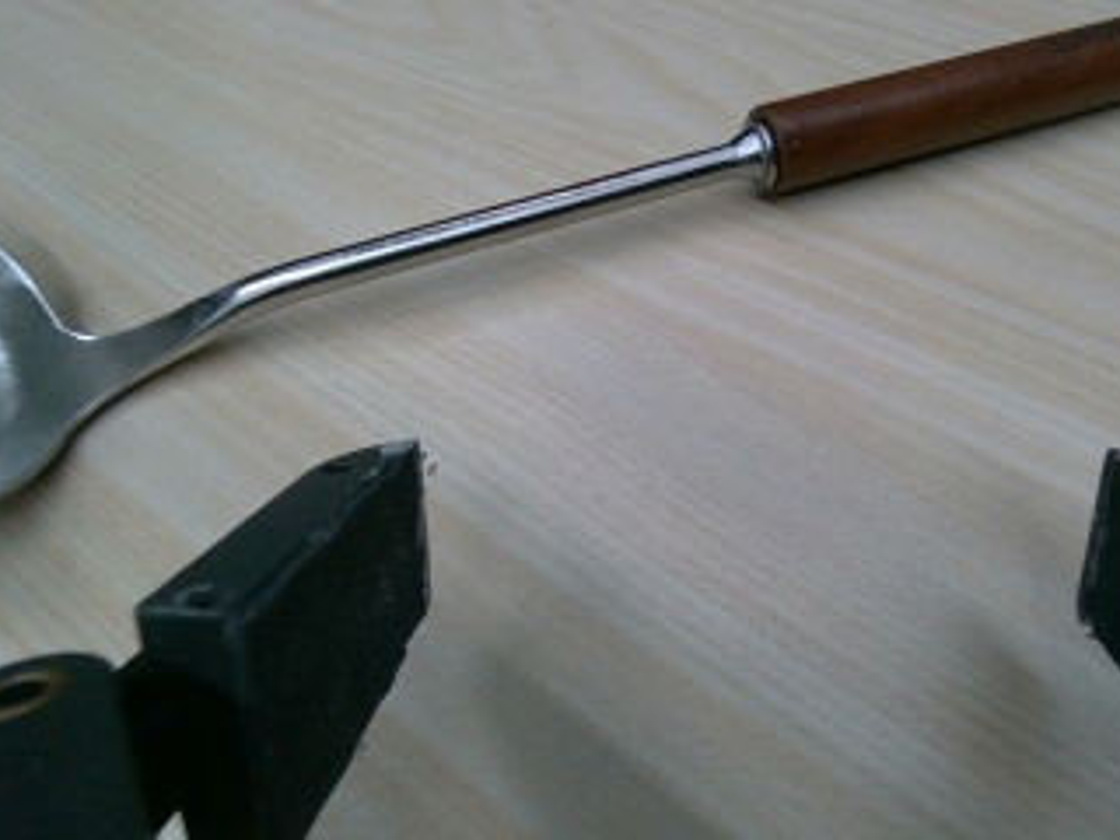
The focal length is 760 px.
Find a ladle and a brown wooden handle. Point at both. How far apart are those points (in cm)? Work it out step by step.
Ladle: pixel (33, 376), depth ≈ 13.4 cm
Brown wooden handle: pixel (845, 131), depth ≈ 15.3 cm
Offset across the image ≈ 15.7 cm
Depth offset = 15.3 − 13.4 = 1.9 cm
Total distance = √(offset across the image² + depth offset²) = √(15.7² + 1.9²) = 15.8 cm
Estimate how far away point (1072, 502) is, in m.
0.122
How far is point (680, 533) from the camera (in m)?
0.120
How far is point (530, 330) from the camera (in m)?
0.142
